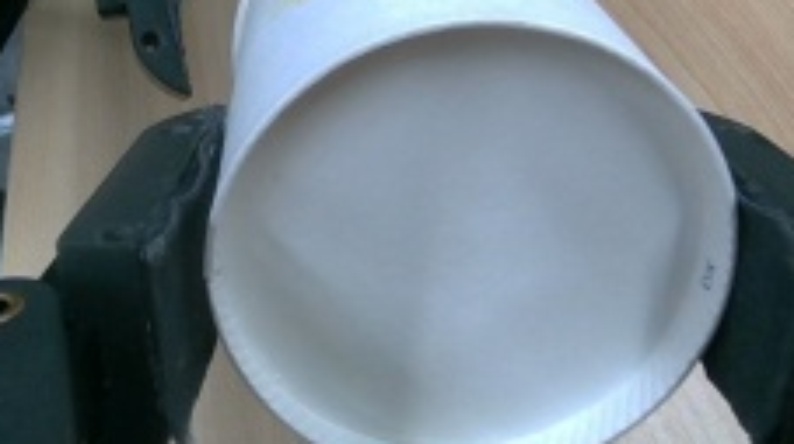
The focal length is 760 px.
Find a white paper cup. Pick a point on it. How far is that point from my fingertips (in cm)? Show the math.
Where the fingertips would meet: pixel (440, 166), depth ≈ 11.2 cm
White paper cup: pixel (470, 253), depth ≈ 7.8 cm
Forward = object depth − fingertip depth = 7.8 − 11.2 = -3.4 cm
Right of the fingertips ≈ 0.0 cm
Down from the fingertips ≈ 0.7 cm
Straight-line distance = √(forward² + right² + down²) = √((-3.4)² + 0.0² + 0.7²) = 3.5 cm
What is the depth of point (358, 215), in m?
0.076
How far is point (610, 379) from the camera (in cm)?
8.2
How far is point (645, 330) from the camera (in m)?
0.081
